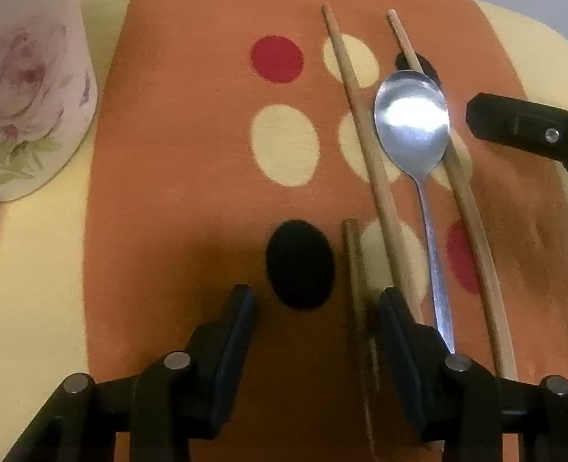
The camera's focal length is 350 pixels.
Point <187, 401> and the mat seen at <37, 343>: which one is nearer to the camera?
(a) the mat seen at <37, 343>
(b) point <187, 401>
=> (b) point <187, 401>
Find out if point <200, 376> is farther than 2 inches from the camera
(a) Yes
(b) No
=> (a) Yes
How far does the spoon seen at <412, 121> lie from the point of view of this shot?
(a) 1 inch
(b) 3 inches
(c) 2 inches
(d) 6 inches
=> (d) 6 inches
